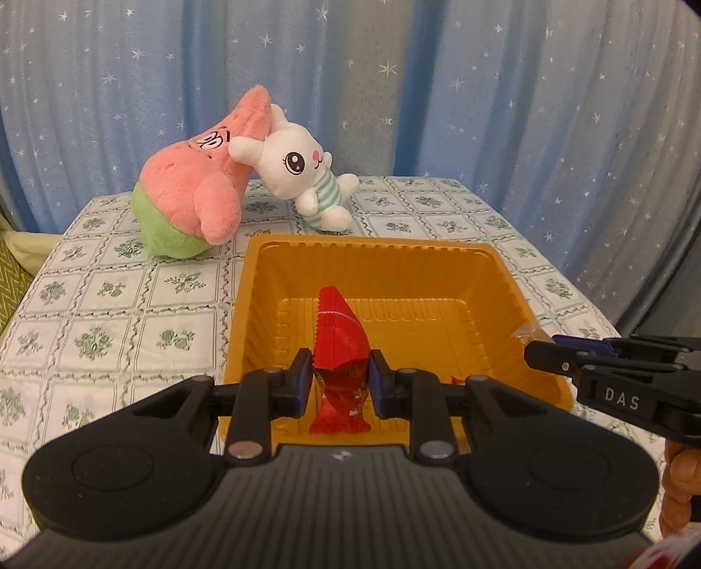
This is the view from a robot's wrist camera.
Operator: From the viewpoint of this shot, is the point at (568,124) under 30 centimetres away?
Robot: no
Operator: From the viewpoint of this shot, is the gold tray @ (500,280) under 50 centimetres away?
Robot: yes
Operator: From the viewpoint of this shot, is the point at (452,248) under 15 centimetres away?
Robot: no
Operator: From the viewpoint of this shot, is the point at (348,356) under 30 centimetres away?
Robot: yes
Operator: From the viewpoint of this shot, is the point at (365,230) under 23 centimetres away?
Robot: no
